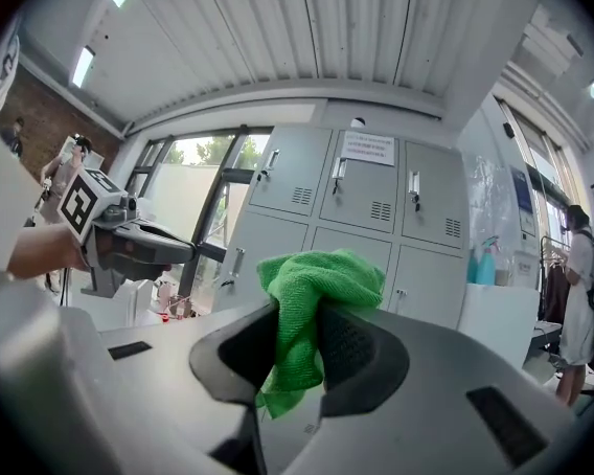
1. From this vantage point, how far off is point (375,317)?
Roughly 7.1 centimeters.
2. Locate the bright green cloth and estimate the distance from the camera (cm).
(313,287), 9.2 centimeters
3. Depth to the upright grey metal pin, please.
I don't see the upright grey metal pin anywhere in the frame.
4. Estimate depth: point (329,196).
Somewhere near 55.9 centimeters.
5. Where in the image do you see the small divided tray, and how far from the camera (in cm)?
I'd need a view that shows the small divided tray, and this one doesn't.
